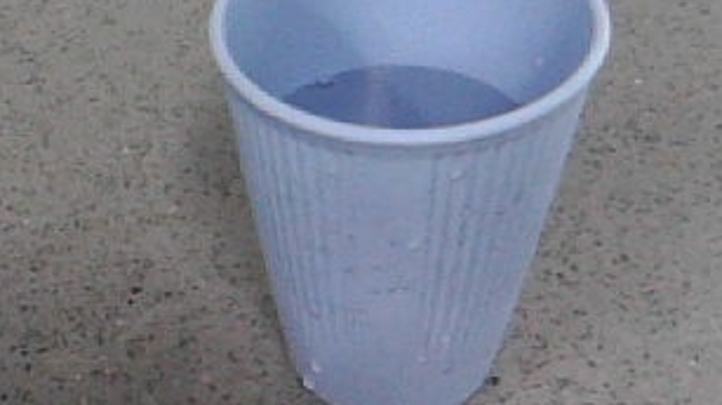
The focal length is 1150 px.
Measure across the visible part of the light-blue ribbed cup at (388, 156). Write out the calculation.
Real span ≈ 7.2 cm
Edge pixels: (229, 100), (546, 212)
Apparent span = √((546 − 229)² + (212 − 100)²) = 336 px
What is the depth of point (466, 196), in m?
0.226
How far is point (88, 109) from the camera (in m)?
0.404
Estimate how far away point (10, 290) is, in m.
0.343
